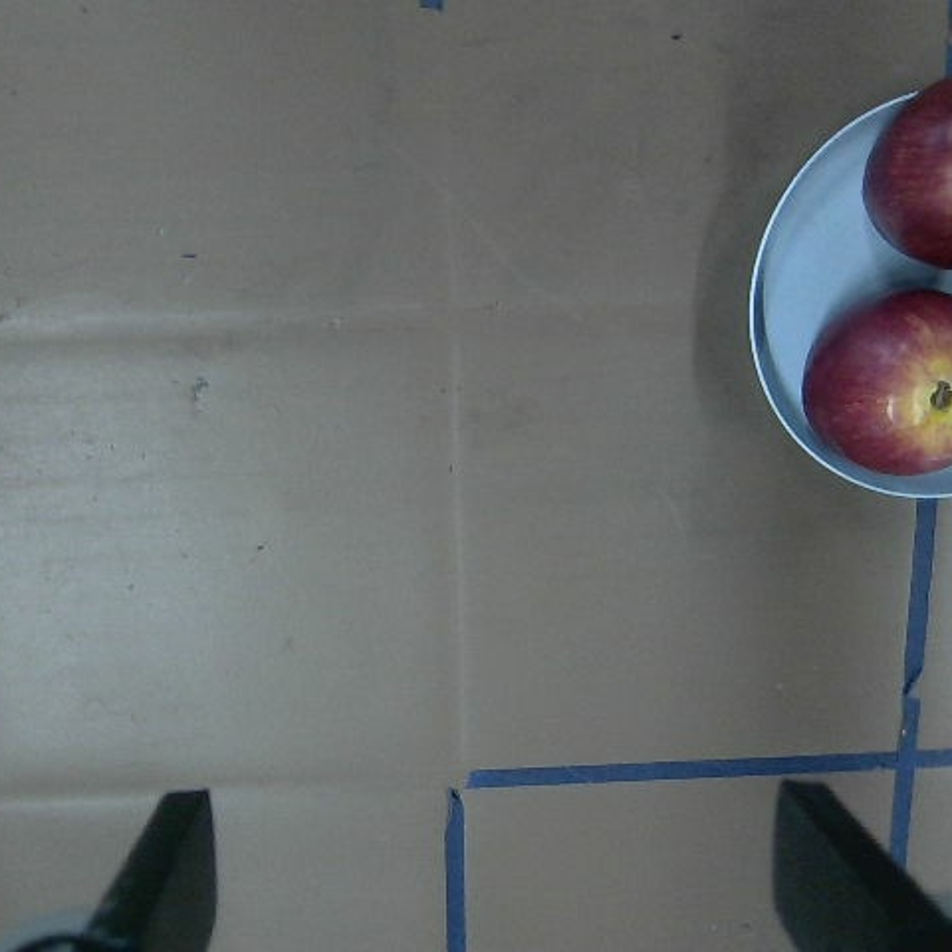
Operator: To slide the apple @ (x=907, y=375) away from the centre of the photo, which side of it should I push, right or left?
A: left B: right
Robot: A: left
Operator: Would the test x > width / 2 evaluate to true for the plate @ (x=824, y=258)?
A: no B: yes
Robot: B: yes
Operator: A gripper heading camera-left to come level with the apple halts here. Which error is this, overshot or stopped short?
A: overshot B: stopped short
Robot: A: overshot
